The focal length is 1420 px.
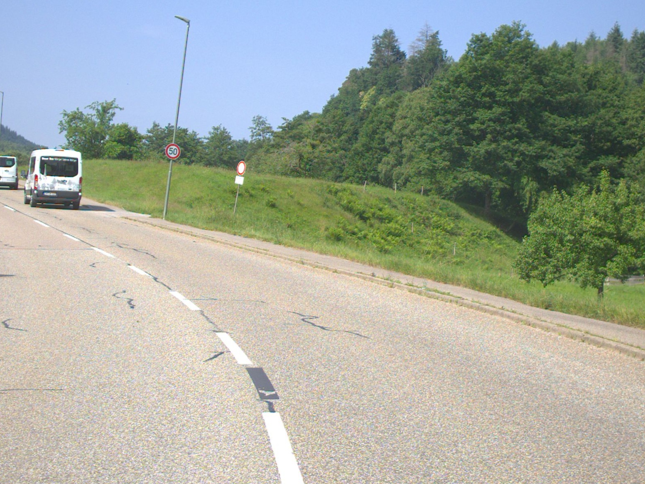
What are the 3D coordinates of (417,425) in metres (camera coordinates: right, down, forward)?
(0.67, 1.29, 10.12)

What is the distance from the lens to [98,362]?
13761 millimetres

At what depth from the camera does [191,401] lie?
36.8 ft

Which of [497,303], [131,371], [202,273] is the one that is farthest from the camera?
[202,273]

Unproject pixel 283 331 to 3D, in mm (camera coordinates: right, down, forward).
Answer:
(-455, 1052, 16761)

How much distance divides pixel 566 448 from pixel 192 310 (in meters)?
10.6

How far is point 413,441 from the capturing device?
956 cm

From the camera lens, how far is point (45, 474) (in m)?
8.19

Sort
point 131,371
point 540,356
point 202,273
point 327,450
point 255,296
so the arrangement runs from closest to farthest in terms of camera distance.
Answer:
1. point 327,450
2. point 131,371
3. point 540,356
4. point 255,296
5. point 202,273

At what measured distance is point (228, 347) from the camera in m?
15.1

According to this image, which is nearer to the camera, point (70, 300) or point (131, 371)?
point (131, 371)

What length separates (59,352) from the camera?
1441 cm

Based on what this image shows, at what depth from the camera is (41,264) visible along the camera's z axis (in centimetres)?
2740

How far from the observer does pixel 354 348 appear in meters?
15.1

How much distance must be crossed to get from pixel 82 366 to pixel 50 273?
1229 cm

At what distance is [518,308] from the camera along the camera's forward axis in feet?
63.9

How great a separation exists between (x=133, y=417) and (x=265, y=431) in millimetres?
1139

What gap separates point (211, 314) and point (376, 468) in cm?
1041

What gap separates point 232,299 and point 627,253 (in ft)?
102

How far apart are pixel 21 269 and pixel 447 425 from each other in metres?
17.3

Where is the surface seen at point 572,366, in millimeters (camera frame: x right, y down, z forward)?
(2408, 1189, 13748)

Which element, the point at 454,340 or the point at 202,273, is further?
the point at 202,273

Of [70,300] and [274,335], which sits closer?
[274,335]
